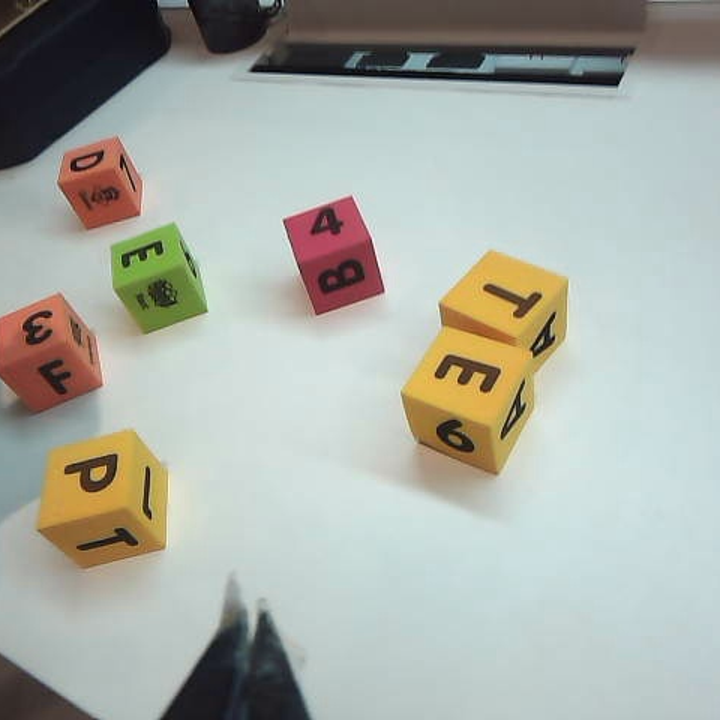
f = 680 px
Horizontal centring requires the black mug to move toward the right.
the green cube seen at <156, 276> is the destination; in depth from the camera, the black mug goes closer
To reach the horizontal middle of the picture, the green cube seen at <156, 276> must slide right.
